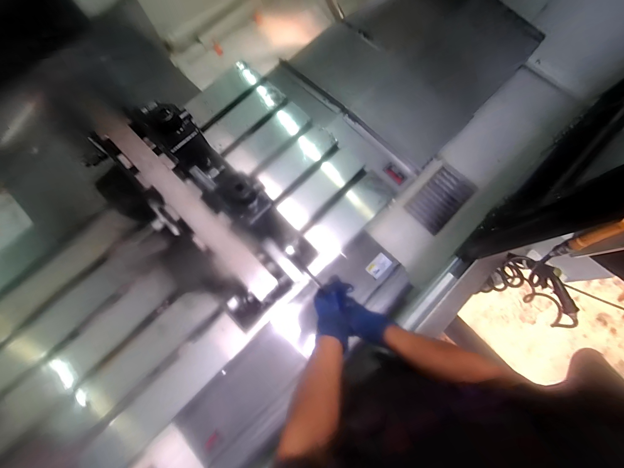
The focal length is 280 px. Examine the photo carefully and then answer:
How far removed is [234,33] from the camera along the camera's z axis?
5.217ft

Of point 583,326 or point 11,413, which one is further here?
point 583,326

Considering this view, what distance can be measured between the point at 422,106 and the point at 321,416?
131.4 centimetres

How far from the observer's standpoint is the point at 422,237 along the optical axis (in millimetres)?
1304

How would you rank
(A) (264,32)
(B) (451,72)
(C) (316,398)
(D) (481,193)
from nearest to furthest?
1. (C) (316,398)
2. (B) (451,72)
3. (D) (481,193)
4. (A) (264,32)

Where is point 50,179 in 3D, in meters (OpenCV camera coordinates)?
(-1.190, -0.250, 1.286)

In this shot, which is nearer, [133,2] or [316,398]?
[316,398]

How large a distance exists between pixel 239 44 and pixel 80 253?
58.03 inches

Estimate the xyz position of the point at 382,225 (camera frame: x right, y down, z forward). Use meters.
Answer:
(0.320, -0.039, 1.278)

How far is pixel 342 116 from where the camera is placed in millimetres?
899

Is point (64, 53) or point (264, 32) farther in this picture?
point (264, 32)

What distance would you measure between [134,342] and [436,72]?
1388 millimetres

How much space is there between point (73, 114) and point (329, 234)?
4.621ft

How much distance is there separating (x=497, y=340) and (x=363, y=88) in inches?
57.78

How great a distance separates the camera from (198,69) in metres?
1.56

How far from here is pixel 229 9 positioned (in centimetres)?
151.6

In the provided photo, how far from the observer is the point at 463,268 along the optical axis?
826 mm

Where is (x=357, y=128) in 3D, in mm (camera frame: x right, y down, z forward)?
(141, -323, 868)

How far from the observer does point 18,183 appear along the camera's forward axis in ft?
3.91

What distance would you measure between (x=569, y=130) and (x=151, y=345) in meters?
1.36

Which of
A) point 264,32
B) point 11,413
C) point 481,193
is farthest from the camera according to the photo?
point 264,32

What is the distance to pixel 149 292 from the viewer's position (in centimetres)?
71.8

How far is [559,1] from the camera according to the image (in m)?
1.05
